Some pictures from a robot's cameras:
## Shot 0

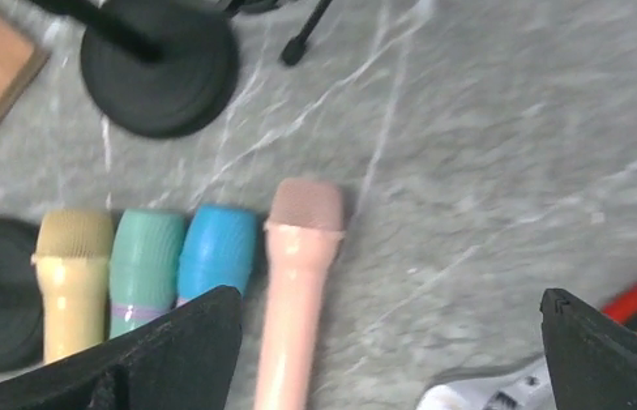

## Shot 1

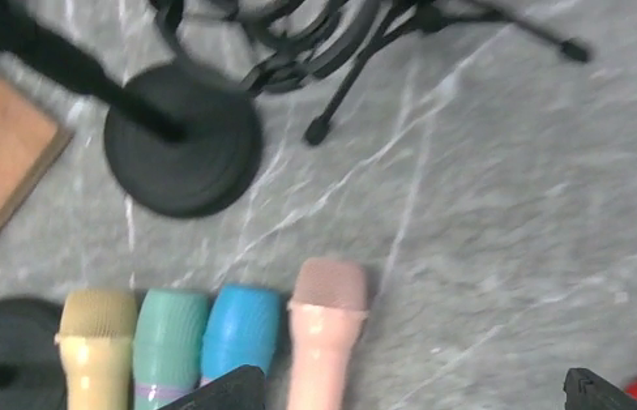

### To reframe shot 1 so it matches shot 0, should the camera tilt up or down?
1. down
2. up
1

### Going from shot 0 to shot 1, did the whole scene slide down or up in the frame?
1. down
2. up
1

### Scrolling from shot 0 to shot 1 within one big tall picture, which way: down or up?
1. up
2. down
1

